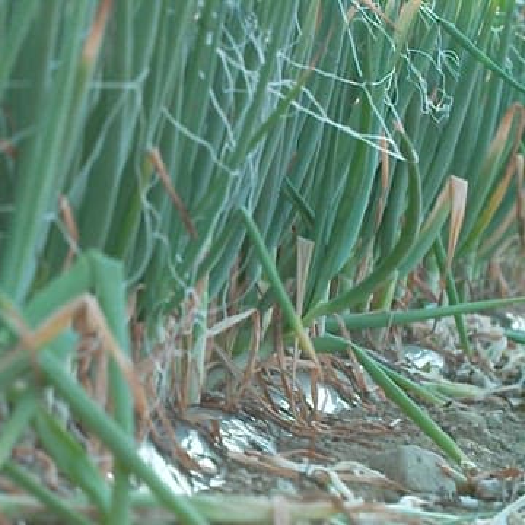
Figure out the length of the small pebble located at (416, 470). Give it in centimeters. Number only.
4.2
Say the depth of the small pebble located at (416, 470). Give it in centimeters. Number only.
110.5
